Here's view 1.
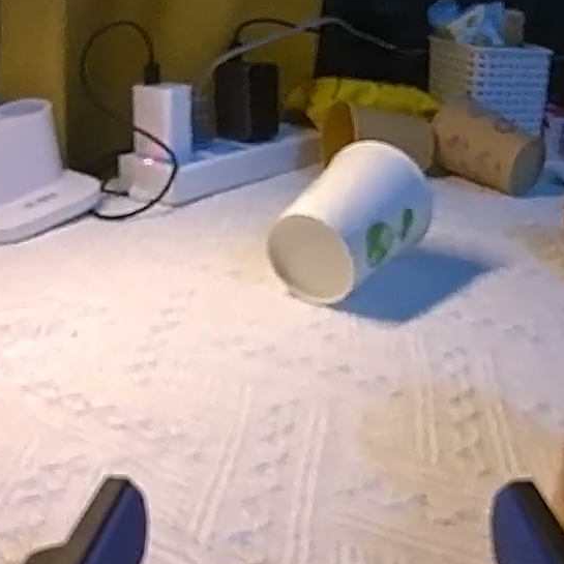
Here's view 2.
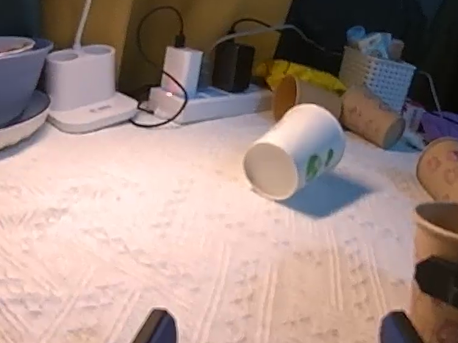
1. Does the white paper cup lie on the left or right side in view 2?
Right
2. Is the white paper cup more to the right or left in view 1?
Right
